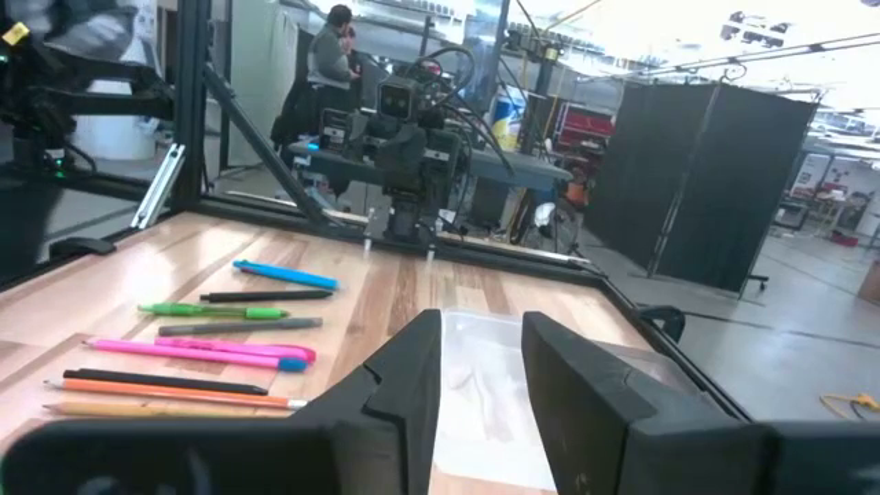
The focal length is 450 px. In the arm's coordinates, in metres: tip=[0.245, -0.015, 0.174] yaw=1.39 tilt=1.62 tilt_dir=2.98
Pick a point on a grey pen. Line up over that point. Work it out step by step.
Grey pen: pixel (292, 323)
Where the gripper would land: below the picture
Gap right in the picture ≈ -0.124 m
Gap up in the picture ≈ 0.323 m
Picture right, in the arm's axes = (cos(yaw), sin(yaw)) = (cos(1.39), sin(1.39)) = (0.180, 0.984)
Picture up, in the arm's axes = (-sin(yaw), cos(yaw)) = (-0.984, 0.180)
Move = gap right * picture right + gap up * picture up = -0.124 * (0.180, 0.984) + 0.323 * (-0.984, 0.180) = (-0.340, -0.064) m
Goal = tip + move = (0.245, -0.015) + (-0.340, -0.064) = (-0.095, -0.079) m
Distance to move = sqrt((-0.340)^2 + (-0.064)^2) = 0.346 m
Lined up before the move (within 0.02 m)? 0.346 >= 0.02, so no
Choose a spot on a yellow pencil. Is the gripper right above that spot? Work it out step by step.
Yellow pencil: pixel (65, 407)
Where the gripper would land: below the picture
Gap right in the picture ≈ -0.230 m
Gap up in the picture ≈ 0.161 m
Picture right, in the arm's axes = (cos(yaw), sin(yaw)) = (cos(1.39), sin(1.39)) = (0.180, 0.984)
Picture up, in the arm's axes = (-sin(yaw), cos(yaw)) = (-0.984, 0.180)
Move = gap right * picture right + gap up * picture up = -0.230 * (0.180, 0.984) + 0.161 * (-0.984, 0.180) = (-0.200, -0.197) m
Goal = tip + move = (0.245, -0.015) + (-0.200, -0.197) = (0.045, -0.212) m
Distance to move = sqrt((-0.200)^2 + (-0.197)^2) = 0.281 m
Lined up (within 0.02 m)? 0.281 >= 0.02, so no
